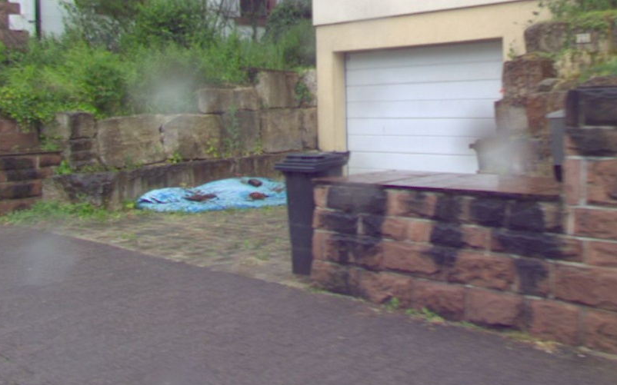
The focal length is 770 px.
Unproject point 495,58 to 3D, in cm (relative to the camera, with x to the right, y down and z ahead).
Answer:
(260, -180, 1034)

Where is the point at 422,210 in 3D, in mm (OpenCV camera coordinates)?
(1704, 248, 11457)

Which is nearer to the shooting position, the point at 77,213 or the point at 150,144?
the point at 77,213

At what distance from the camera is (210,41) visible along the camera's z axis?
533 inches

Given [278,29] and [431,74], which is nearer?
[431,74]

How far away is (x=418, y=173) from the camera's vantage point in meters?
11.4

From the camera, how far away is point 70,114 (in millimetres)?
10243

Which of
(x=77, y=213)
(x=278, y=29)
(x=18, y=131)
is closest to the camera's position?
(x=77, y=213)

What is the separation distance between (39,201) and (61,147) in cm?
75

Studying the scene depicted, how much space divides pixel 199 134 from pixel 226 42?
2.40 meters

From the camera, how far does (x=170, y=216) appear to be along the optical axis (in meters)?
9.83

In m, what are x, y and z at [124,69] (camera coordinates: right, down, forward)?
(-2.66, -1.74, 11.22)

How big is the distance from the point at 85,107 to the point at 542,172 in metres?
6.24

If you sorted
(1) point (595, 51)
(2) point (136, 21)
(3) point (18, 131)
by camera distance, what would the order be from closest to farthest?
(1) point (595, 51) < (3) point (18, 131) < (2) point (136, 21)

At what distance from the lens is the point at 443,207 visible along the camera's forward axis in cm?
1119

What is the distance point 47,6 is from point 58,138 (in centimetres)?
603

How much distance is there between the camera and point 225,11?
1486 cm

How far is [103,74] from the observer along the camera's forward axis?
35.2ft

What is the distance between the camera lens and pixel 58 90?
1056cm

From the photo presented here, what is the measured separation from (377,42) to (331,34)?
102 centimetres

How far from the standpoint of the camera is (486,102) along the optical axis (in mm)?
10521

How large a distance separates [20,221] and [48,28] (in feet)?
23.6

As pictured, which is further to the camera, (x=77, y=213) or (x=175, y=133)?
(x=175, y=133)
